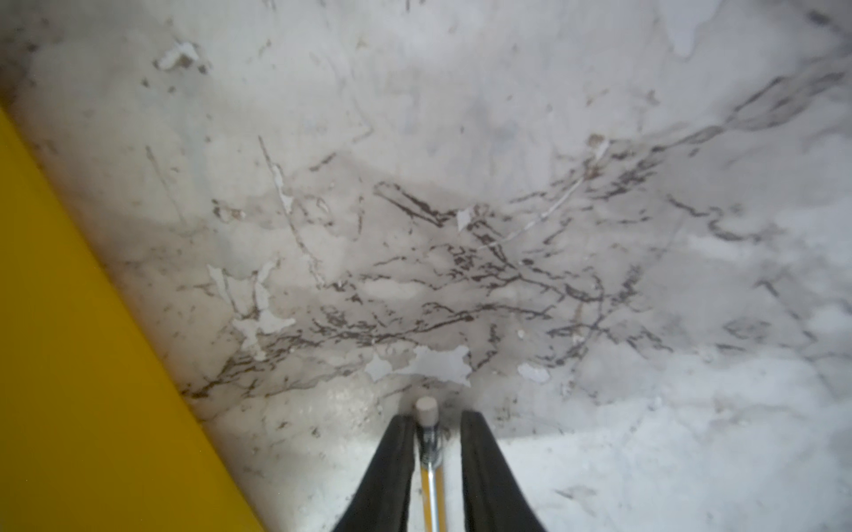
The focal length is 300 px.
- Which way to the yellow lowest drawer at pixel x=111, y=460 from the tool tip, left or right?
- left
